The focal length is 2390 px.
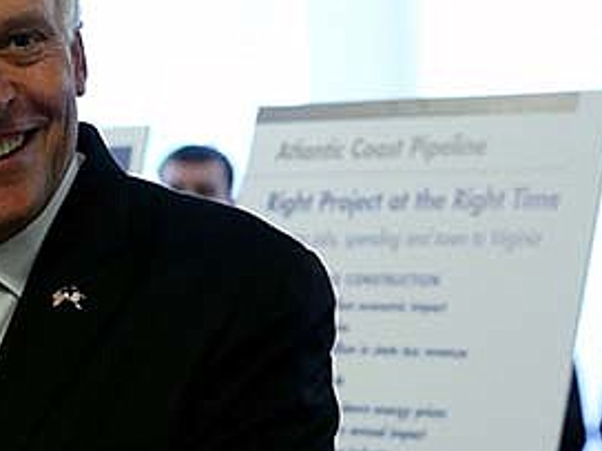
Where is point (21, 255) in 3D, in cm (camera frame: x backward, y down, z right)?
(-231, 3, -27)

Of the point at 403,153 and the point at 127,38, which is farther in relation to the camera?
the point at 127,38

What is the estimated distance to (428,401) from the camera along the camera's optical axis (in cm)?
384

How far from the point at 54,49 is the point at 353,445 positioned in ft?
5.74

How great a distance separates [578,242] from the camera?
3.65 meters

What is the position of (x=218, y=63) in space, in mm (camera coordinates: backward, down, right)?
(-9003, -612, -312)

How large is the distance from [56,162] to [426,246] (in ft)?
5.39

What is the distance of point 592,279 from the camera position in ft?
25.1

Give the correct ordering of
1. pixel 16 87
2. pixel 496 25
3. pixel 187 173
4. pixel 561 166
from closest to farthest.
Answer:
pixel 16 87
pixel 561 166
pixel 187 173
pixel 496 25

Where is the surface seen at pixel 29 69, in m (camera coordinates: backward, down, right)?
(-2.29, -0.15, -0.26)

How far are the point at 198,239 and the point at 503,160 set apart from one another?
5.03ft

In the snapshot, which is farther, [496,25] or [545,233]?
[496,25]

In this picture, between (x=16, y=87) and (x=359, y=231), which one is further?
(x=359, y=231)

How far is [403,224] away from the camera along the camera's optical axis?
3.93m

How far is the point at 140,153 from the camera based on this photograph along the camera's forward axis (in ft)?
13.7

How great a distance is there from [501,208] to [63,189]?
1.53 metres

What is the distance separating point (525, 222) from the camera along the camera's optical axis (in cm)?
373

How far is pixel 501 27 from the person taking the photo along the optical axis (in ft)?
26.8

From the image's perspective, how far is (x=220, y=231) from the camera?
7.55 feet

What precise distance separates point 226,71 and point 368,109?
504 cm

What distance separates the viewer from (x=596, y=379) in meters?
7.64

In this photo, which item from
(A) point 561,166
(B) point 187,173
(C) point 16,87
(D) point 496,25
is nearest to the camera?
(C) point 16,87

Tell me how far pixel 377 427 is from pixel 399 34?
5.31 m
